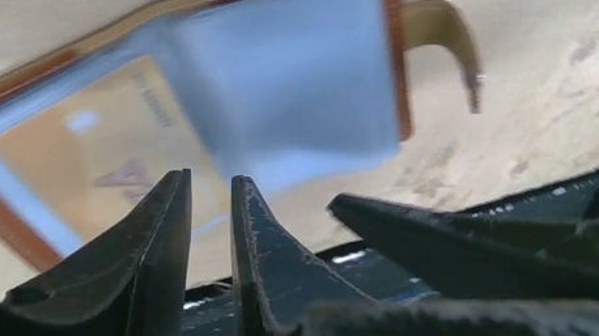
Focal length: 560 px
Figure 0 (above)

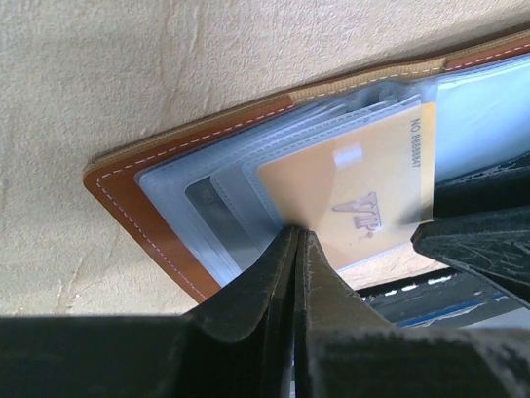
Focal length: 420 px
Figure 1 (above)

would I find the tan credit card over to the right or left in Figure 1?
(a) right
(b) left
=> a
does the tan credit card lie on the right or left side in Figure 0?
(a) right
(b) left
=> b
